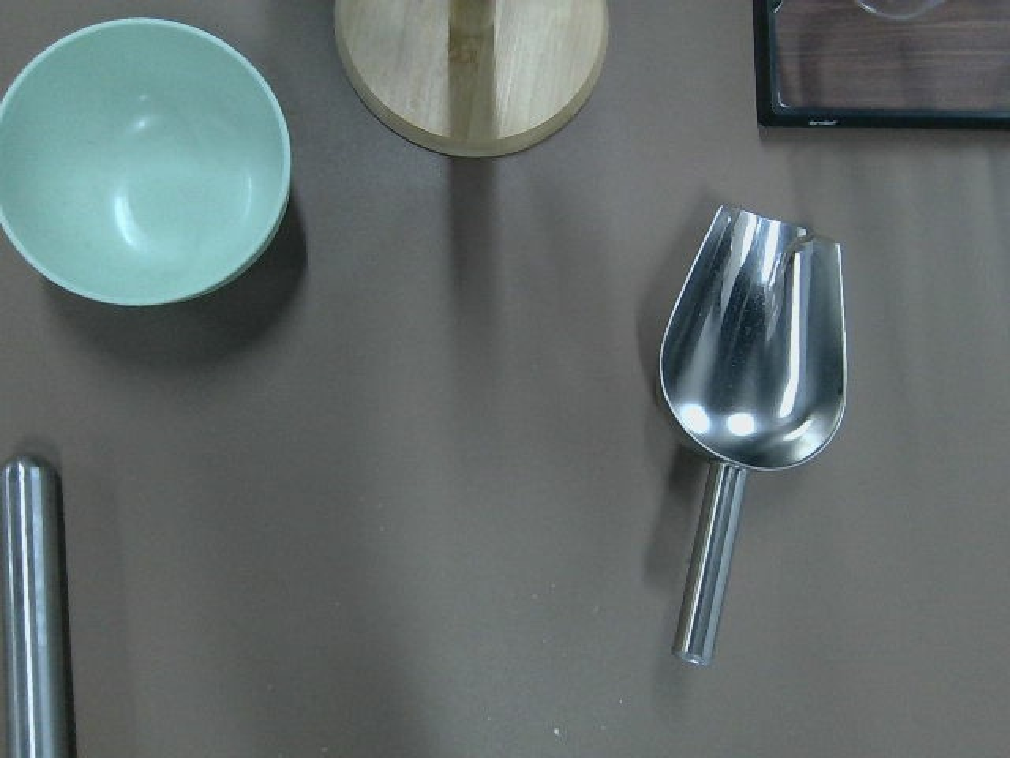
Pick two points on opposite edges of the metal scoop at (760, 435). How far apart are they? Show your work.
Real span ≈ 7.3 cm
Edge pixels: (684, 435), (834, 435)
Apparent span = 834 − 684 = 150 px
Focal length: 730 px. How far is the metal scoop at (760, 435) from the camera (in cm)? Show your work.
Distance = focal length × real span ÷ apparent span = 730 × 7.3 ÷ 150 = 35.5 cm
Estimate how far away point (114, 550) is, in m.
0.371
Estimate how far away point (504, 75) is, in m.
0.394
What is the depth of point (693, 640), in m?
0.334
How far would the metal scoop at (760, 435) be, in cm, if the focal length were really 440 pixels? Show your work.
Distance = focal length × real span ÷ apparent span = 440 × 7.3 ÷ 150 = 21.4 cm
